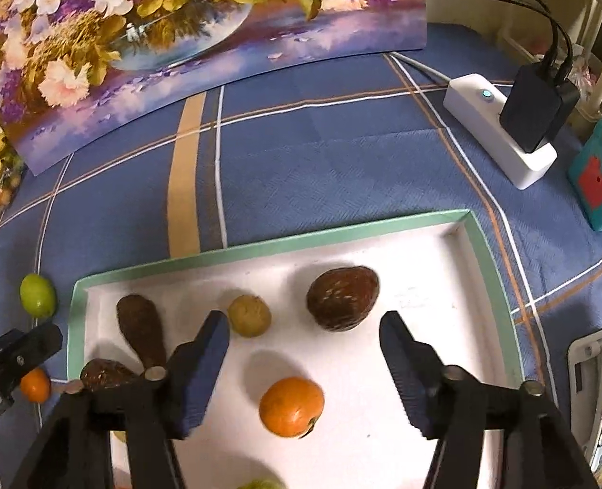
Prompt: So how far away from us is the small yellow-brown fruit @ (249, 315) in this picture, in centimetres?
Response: 15.5 centimetres

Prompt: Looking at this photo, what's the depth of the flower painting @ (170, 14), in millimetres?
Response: 204 millimetres

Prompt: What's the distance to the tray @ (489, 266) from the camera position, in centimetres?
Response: 14.3 centimetres

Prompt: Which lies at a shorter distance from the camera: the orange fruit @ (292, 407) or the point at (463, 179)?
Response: The orange fruit @ (292, 407)

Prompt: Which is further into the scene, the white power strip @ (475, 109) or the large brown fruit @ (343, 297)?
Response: The white power strip

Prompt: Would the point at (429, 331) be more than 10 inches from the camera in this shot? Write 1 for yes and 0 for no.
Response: 0

